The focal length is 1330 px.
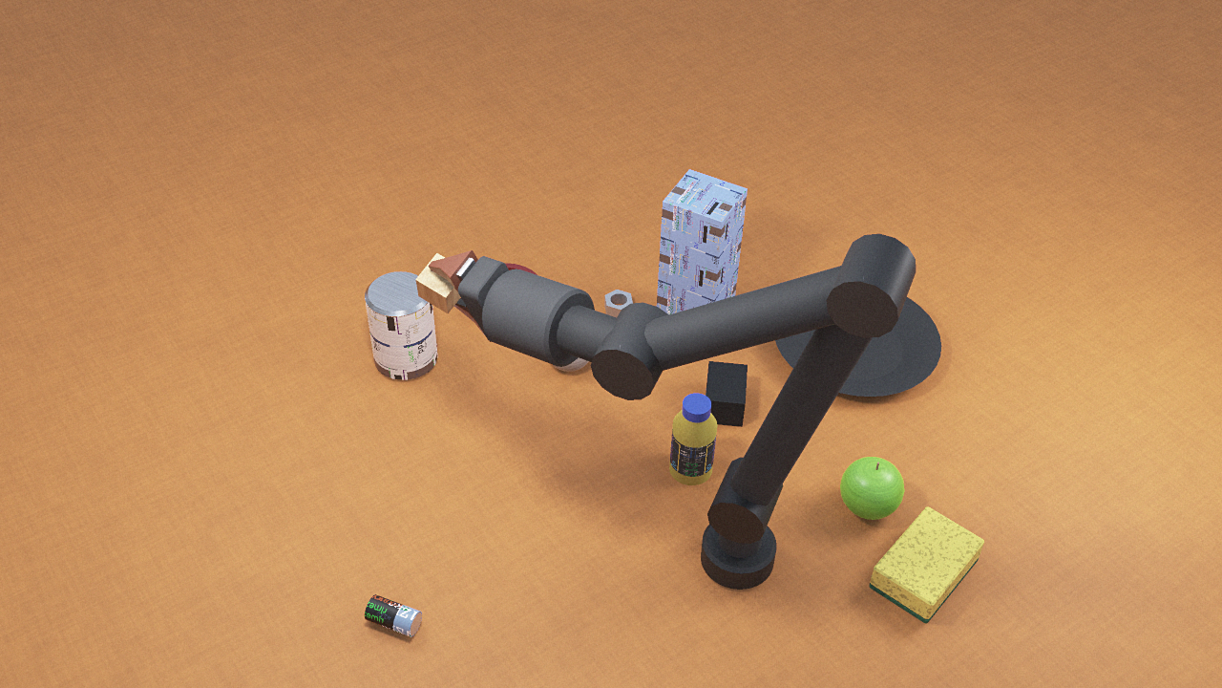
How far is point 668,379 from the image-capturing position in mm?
1556

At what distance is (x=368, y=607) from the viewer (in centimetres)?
129.6

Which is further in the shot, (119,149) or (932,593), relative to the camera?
(119,149)

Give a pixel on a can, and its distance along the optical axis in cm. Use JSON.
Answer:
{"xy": [400, 327], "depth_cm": 148.1}

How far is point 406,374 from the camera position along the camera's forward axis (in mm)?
1534

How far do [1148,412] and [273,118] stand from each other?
4.037 feet

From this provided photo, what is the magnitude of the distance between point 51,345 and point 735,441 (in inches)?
32.02

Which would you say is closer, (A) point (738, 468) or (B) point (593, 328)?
(B) point (593, 328)

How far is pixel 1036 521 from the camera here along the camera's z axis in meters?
1.418

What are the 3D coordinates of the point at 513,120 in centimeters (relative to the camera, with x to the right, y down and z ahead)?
(-14.1, -32.1, 191.7)

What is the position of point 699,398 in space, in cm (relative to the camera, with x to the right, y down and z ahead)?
(9.2, 5.7, 139.1)

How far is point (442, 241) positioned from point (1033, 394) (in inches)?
29.73

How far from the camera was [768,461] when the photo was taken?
48.01 inches

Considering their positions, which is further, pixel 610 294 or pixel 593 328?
pixel 610 294

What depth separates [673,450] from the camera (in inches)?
56.05

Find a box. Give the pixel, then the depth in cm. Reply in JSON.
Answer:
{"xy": [726, 392], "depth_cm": 148.9}

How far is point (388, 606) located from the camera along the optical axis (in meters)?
1.295

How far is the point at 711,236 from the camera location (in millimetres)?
1466

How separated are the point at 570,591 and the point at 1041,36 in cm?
128.1
